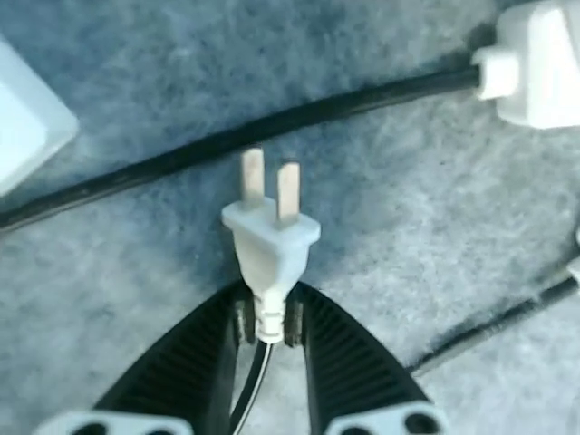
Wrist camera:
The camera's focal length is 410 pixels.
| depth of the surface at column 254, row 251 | 3.9 in |
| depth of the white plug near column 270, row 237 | 3.7 in |
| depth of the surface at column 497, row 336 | 5.4 in |
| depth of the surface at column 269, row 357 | 5.0 in |
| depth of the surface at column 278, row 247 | 3.7 in |
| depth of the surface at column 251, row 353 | 5.0 in |
